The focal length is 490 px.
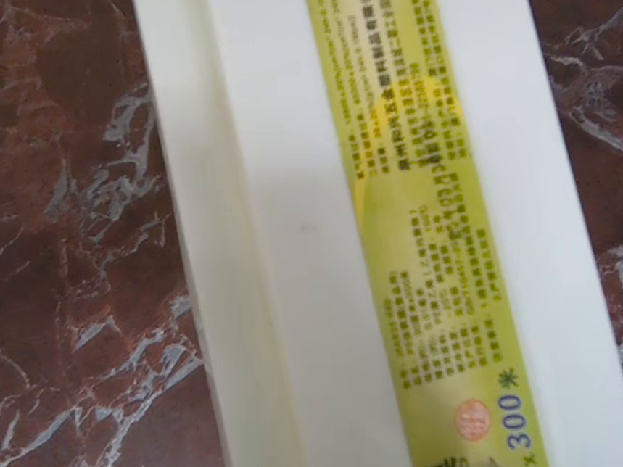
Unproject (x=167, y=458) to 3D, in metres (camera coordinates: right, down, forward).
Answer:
(-0.053, 0.077, 0.174)

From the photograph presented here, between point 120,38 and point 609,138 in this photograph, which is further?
point 609,138

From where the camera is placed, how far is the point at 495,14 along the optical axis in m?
0.12

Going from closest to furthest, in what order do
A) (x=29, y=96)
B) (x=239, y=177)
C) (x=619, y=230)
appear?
(x=239, y=177) → (x=29, y=96) → (x=619, y=230)

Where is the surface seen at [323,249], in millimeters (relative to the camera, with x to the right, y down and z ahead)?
(2, 3, 102)

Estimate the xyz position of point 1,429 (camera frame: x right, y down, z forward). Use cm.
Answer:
(-10.8, 6.4, 15.9)

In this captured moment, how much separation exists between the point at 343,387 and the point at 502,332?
0.121ft

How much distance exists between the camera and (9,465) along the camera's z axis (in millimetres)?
159

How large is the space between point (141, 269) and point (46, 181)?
4.6cm

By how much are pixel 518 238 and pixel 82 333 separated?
0.472 ft

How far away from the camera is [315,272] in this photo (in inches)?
4.00

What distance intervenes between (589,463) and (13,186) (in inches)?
7.36

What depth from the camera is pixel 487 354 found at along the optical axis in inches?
4.32

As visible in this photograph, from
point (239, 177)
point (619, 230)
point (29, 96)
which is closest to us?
point (239, 177)

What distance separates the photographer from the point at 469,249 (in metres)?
0.11

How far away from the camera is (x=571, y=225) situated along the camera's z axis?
118 millimetres

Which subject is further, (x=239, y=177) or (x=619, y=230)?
(x=619, y=230)

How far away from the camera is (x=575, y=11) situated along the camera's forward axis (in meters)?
0.24

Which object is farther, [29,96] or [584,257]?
[29,96]

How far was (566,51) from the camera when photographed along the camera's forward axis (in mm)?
234

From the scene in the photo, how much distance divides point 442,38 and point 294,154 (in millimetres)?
43

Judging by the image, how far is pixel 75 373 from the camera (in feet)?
0.55
